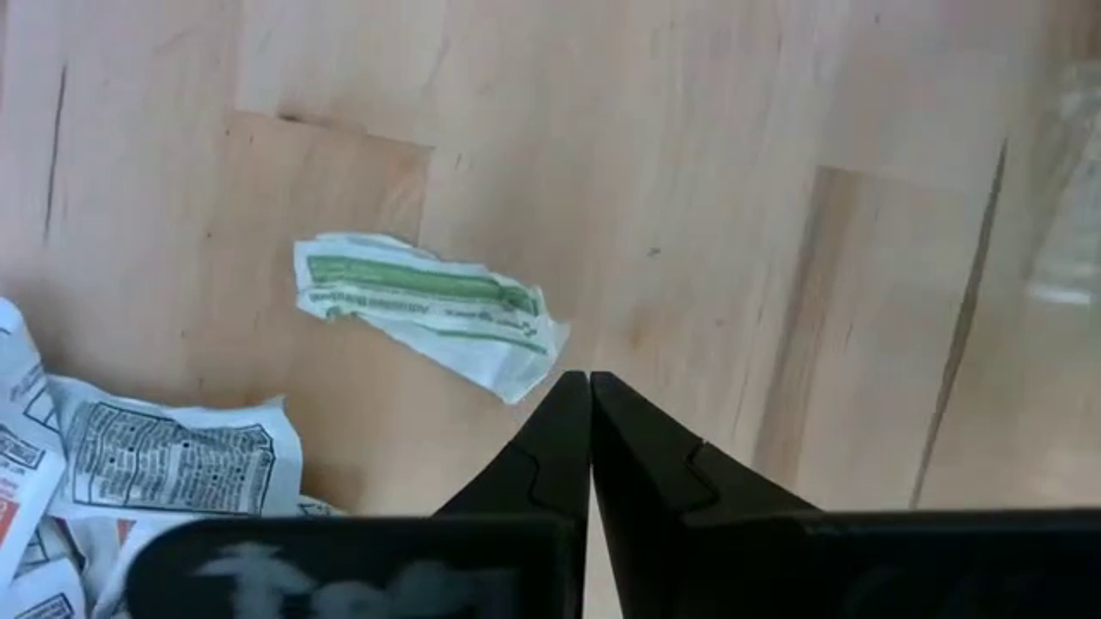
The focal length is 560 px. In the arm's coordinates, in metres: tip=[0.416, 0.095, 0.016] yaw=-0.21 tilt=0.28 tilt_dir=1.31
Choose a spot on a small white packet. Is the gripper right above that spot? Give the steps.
Small white packet: pixel (174, 465)
Going straight down, the gripper lands at: (591, 379)
Offset right in the picture ≈ -0.089 m
Offset up in the picture ≈ -0.017 m
Picture right, in the arm's axes = (cos(yaw), sin(yaw)) = (cos(-0.21), sin(-0.21)) = (0.978, -0.208)
Picture up, in the arm's axes = (-sin(yaw), cos(yaw)) = (0.208, 0.978)
Move = offset right × picture right + offset up × picture up = -0.089 × (0.978, -0.208) + (-0.017) × (0.208, 0.978) = (-0.091, 0.002) m
Target = tip + move = (0.416, 0.095) + (-0.091, 0.002) = (0.325, 0.097) m
Length of the move = √((-0.091)² + 0.002²) = 0.091 m
Lined up (within 0.02 m)? 0.091 ≥ 0.02, so no
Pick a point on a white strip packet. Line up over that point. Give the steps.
White strip packet: pixel (31, 456)
Going straight down, the gripper lands at: (591, 379)
Offset right in the picture ≈ -0.120 m
Offset up in the picture ≈ -0.015 m
Picture right, in the arm's axes = (cos(yaw), sin(yaw)) = (cos(-0.21), sin(-0.21)) = (0.978, -0.208)
Picture up, in the arm's axes = (-sin(yaw), cos(yaw)) = (0.208, 0.978)
Move = offset right × picture right + offset up × picture up = -0.120 × (0.978, -0.208) + (-0.015) × (0.208, 0.978) = (-0.120, 0.010) m
Target = tip + move = (0.416, 0.095) + (-0.120, 0.010) = (0.296, 0.105) m
Length of the move = √((-0.120)² + 0.010²) = 0.120 m
Already lined up (within 0.02 m)? 0.120 ≥ 0.02, so no
